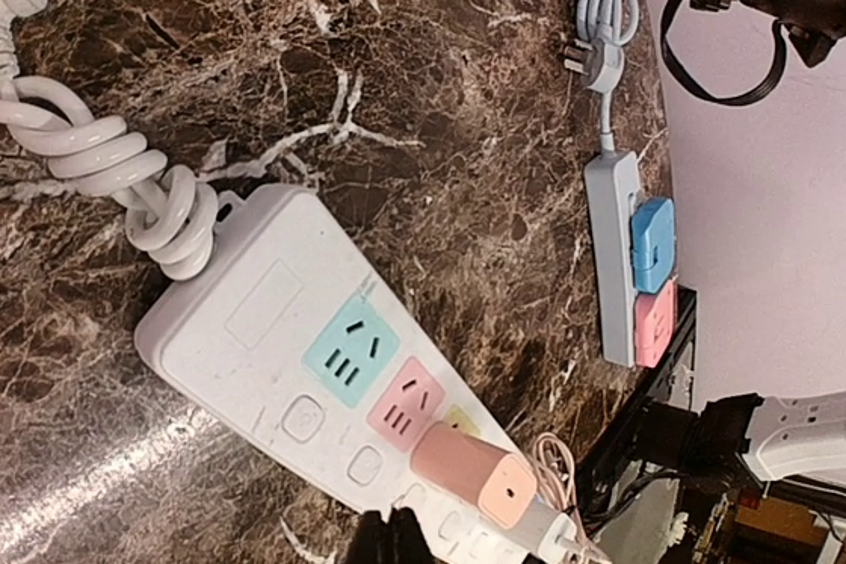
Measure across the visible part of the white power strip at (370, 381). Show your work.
Physical size ≈ 7.5 cm
Edges: (302, 476), (414, 322)
Size in pixels = √((414 - 302)² + (476 - 322)²) = 190 px
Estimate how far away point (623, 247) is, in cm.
34.4
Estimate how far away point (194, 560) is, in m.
0.185
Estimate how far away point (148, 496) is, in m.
0.172
